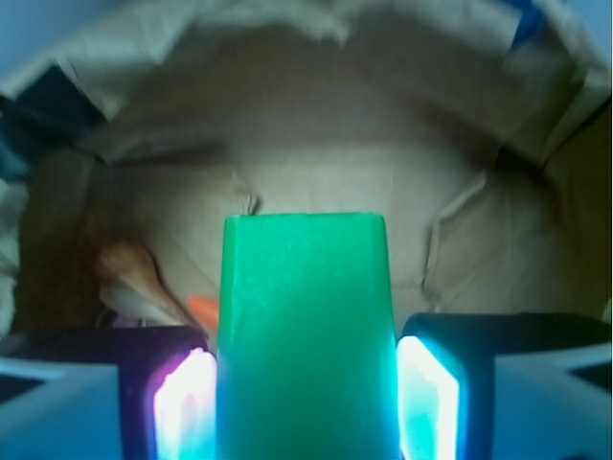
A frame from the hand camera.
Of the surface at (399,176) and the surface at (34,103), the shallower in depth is the surface at (34,103).
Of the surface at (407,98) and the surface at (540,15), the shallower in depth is the surface at (540,15).
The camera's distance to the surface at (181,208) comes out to 19.1 cm.
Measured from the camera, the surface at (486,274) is 17.5 cm away.
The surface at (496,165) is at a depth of 17.7 cm.
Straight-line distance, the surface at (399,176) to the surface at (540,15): 11.2 cm.
